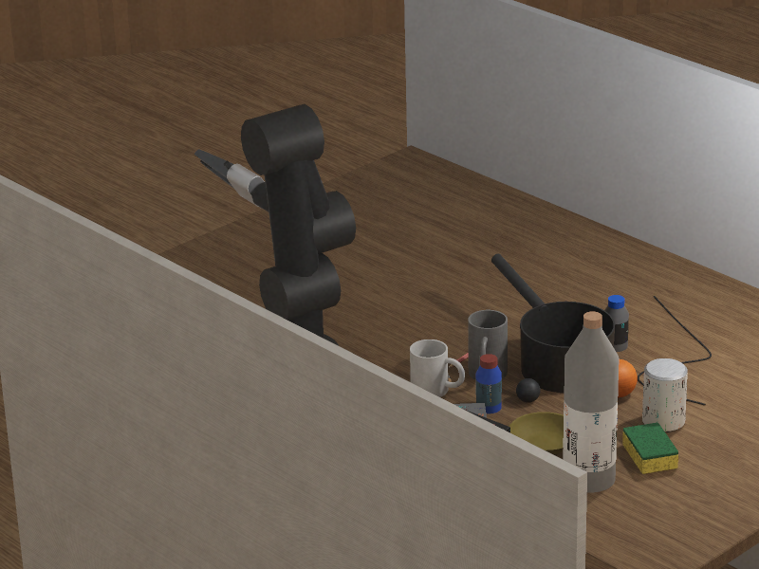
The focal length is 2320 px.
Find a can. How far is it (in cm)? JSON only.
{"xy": [665, 394], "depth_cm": 395.9}
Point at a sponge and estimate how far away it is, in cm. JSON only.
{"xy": [650, 448], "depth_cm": 389.3}
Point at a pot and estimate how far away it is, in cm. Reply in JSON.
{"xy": [548, 331], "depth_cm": 424.4}
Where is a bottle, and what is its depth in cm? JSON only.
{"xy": [620, 321], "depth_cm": 421.8}
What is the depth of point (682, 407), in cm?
398.7
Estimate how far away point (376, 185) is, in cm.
488.8
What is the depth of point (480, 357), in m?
4.101
